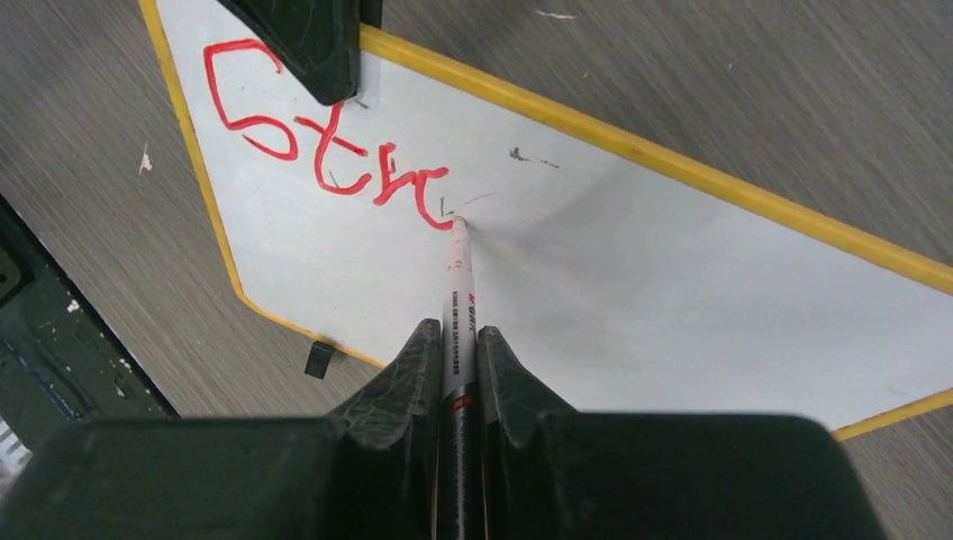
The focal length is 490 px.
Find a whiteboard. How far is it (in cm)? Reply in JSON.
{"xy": [673, 306], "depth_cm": 18.0}
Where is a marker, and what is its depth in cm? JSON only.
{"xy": [457, 458], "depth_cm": 10.6}
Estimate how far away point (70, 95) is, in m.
0.334
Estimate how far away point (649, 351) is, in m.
0.205
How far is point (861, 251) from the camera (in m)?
0.138
